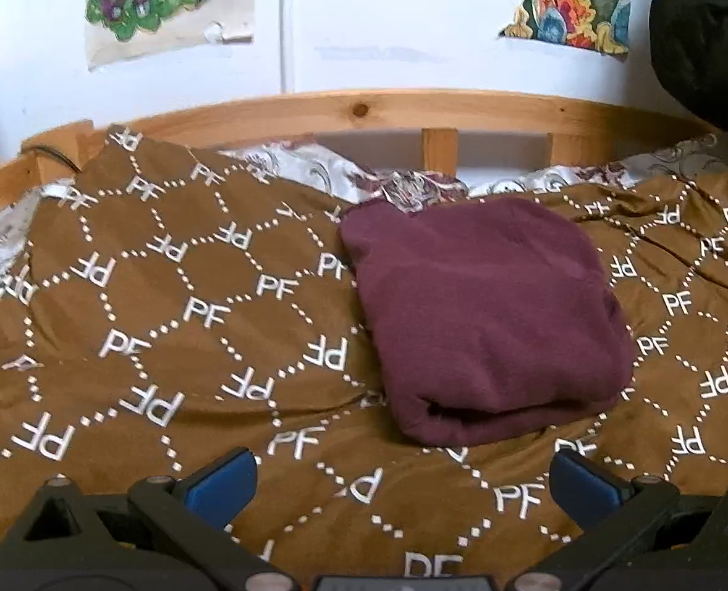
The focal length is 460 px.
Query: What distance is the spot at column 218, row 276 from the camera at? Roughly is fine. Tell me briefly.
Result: Estimated at 38 cm.
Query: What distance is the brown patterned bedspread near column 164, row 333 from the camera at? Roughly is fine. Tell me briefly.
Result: Estimated at 32 cm.
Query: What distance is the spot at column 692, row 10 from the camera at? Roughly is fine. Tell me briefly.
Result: Estimated at 33 cm.
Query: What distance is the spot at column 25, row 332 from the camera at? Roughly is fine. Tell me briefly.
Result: Estimated at 27 cm.
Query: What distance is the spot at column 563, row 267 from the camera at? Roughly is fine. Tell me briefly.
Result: Estimated at 37 cm.
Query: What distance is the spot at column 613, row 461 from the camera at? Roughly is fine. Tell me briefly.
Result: Estimated at 26 cm.
